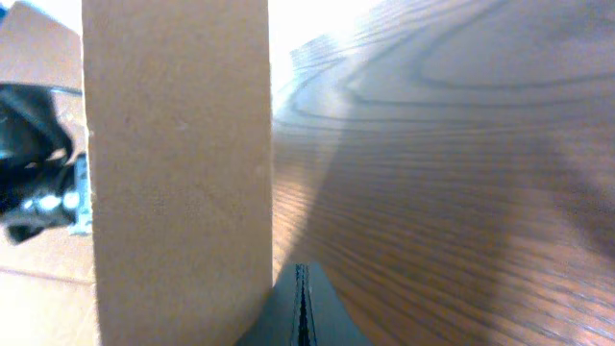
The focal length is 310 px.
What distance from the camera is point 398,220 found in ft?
0.695

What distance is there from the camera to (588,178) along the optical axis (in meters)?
0.136

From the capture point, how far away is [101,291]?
6.4cm

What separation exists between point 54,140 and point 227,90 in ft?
0.933

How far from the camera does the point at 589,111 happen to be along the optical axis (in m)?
0.145

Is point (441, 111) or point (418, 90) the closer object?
point (441, 111)

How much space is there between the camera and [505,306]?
0.144 m

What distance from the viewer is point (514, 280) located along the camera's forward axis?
5.70 inches

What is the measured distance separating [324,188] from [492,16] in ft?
0.601

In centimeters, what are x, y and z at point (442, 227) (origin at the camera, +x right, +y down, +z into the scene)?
(8.2, 3.3, 18.4)

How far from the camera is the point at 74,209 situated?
25.4 cm

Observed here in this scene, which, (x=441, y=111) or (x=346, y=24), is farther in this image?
(x=346, y=24)

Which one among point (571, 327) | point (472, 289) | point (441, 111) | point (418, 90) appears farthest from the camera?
point (418, 90)

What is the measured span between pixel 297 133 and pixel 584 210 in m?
0.289

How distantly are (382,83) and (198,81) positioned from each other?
24.0cm

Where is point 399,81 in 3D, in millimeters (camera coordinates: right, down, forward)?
(80, -77, 264)

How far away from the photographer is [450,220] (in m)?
0.181
